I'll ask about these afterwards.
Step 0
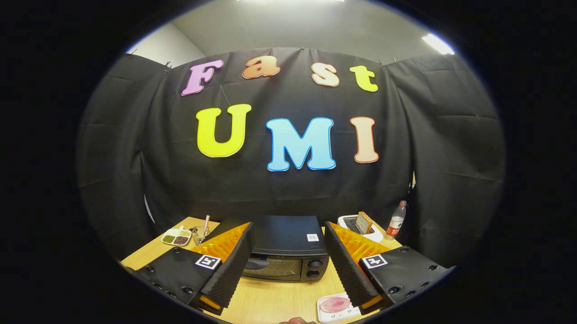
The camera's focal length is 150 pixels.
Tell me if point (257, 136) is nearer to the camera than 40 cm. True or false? false
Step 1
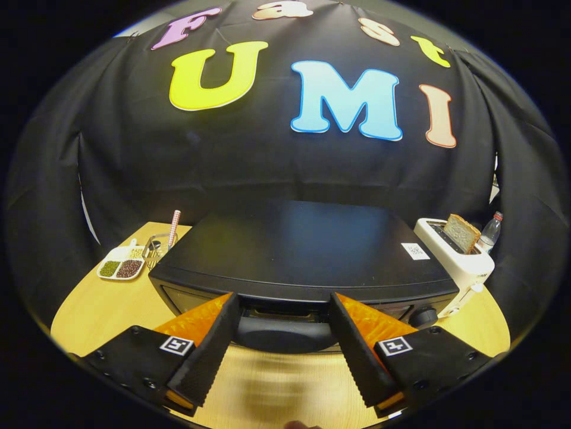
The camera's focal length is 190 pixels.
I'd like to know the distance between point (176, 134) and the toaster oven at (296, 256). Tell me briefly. They're about 54.1 cm apart.
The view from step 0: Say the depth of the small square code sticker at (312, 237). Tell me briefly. Approximately 34.3 cm.
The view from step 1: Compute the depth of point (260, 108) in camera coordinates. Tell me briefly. Estimated at 45.3 cm.
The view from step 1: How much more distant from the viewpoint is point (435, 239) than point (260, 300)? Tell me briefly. Approximately 14.1 cm.
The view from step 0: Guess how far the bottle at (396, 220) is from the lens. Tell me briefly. It's about 43.8 cm away.
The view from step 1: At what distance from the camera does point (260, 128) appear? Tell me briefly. Estimated at 47.9 cm.
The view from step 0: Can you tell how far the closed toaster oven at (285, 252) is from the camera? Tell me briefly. Around 27.5 cm.
